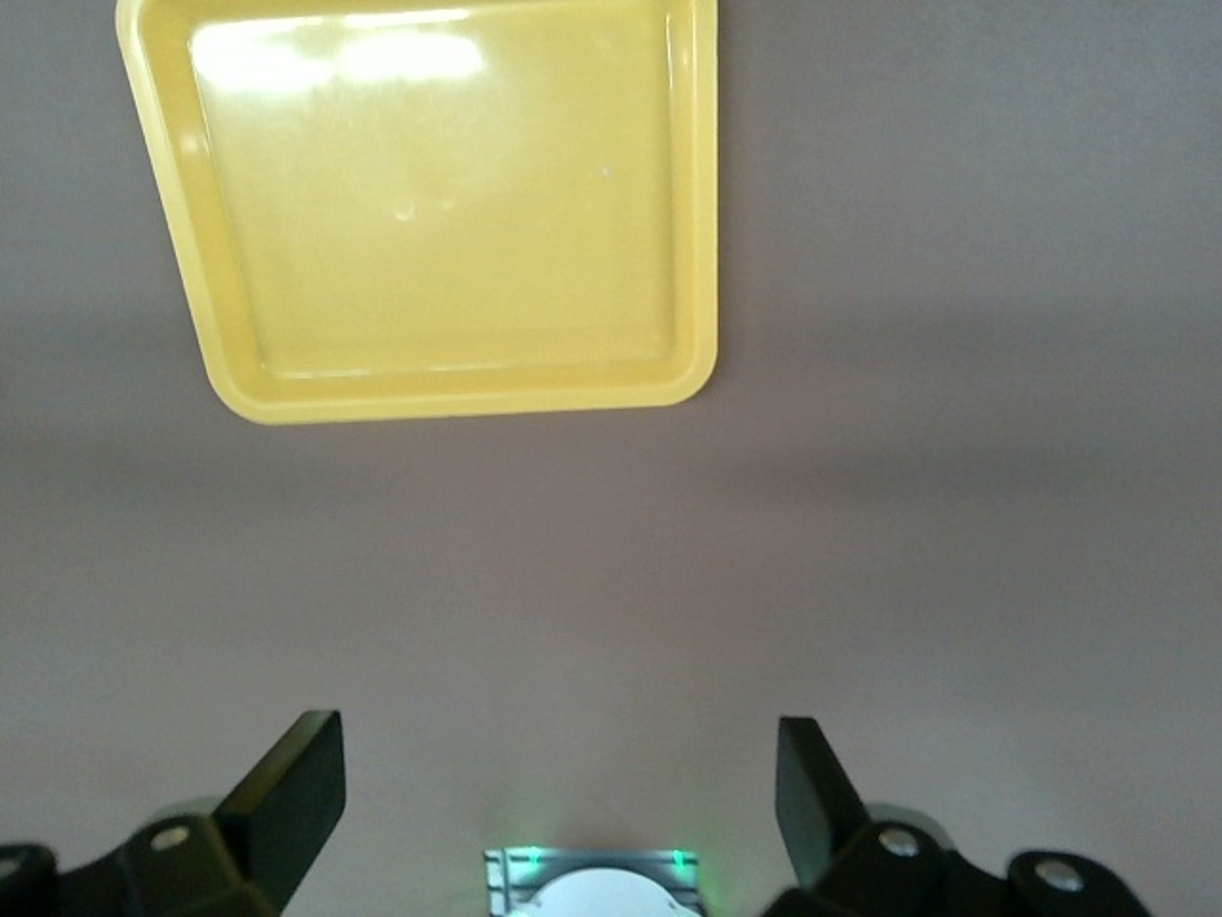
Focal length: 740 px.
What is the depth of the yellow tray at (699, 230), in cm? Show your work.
Real size ≈ 33.5 cm
Edge pixels: (165, 212), (716, 212)
Apparent size = 716 - 165 = 551 px
Depth = focal length * real size / apparent size = 740 * 33.5 / 551 = 45.0 cm
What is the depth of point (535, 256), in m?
0.480
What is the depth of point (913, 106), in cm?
44.4
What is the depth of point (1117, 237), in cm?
47.1
